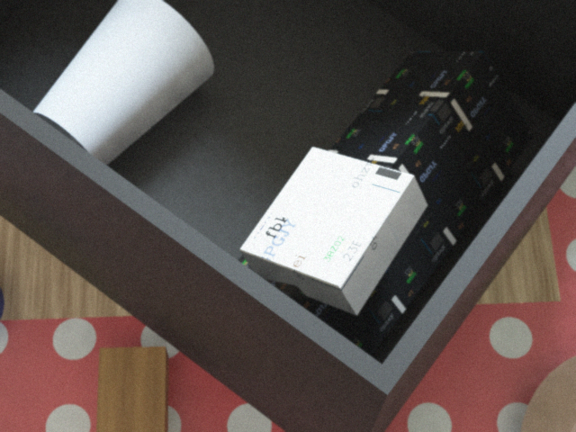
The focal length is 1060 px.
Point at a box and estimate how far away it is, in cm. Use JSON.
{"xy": [335, 229], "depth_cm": 57.6}
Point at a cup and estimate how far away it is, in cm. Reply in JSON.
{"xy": [127, 77], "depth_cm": 67.0}
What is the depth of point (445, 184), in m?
0.645
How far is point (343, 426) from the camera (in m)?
0.542
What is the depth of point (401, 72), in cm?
69.0
